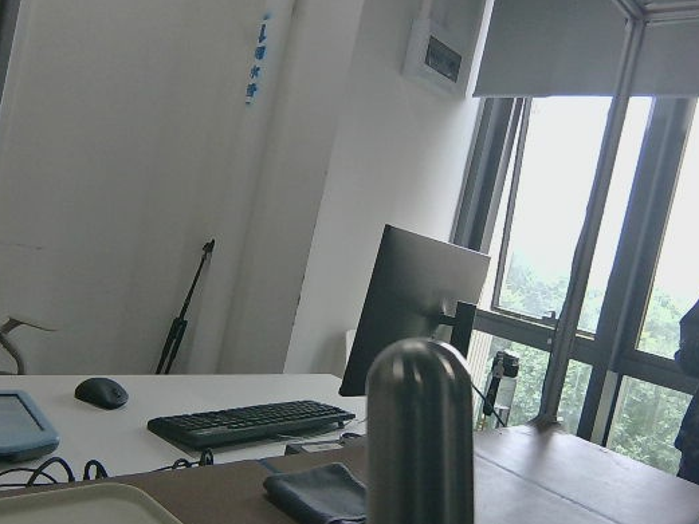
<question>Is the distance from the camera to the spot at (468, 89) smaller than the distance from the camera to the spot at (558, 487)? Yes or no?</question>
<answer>No.</answer>
